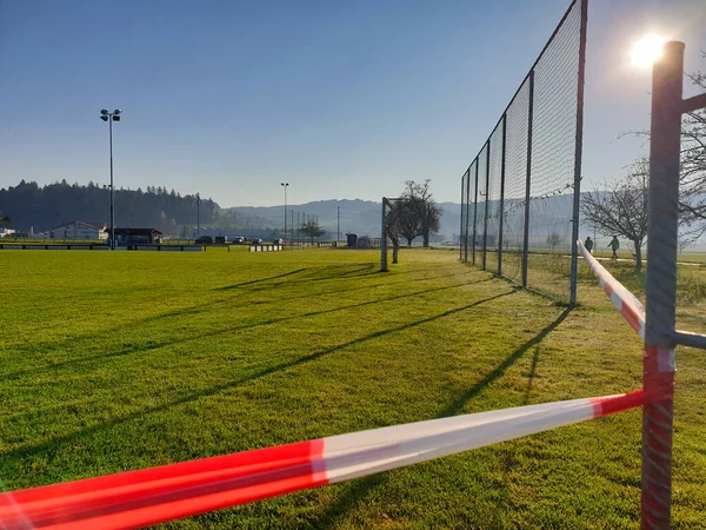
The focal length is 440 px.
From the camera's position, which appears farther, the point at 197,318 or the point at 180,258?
the point at 180,258

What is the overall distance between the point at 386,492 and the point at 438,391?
1613 millimetres

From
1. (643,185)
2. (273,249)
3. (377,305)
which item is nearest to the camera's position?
(377,305)

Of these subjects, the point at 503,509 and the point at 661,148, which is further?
the point at 503,509

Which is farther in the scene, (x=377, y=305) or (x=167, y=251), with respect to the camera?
(x=167, y=251)

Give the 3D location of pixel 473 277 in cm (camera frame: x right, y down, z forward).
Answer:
(451, 46, 1631)

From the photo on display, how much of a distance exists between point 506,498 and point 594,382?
235cm

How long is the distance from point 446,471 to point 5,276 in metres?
16.9

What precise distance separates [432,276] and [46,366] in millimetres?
13793

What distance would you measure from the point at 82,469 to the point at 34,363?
291 cm

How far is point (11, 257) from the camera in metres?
26.2

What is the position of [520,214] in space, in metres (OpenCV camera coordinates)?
(5.10, -1.52, 13.27)

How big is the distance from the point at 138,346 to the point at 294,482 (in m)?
5.22

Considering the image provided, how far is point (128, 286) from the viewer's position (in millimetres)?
12125

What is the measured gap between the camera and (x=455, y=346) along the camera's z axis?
5664mm

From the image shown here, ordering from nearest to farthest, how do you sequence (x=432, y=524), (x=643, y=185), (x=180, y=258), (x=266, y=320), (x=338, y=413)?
(x=432, y=524)
(x=338, y=413)
(x=266, y=320)
(x=643, y=185)
(x=180, y=258)

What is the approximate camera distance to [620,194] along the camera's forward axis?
62.0ft

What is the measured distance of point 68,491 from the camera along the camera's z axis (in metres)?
1.09

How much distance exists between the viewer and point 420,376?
14.5ft

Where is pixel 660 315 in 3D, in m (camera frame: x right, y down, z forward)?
(0.96, 0.16, 1.36)

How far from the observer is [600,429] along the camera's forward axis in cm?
322

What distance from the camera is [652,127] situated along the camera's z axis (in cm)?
135

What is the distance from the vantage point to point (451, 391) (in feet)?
13.0
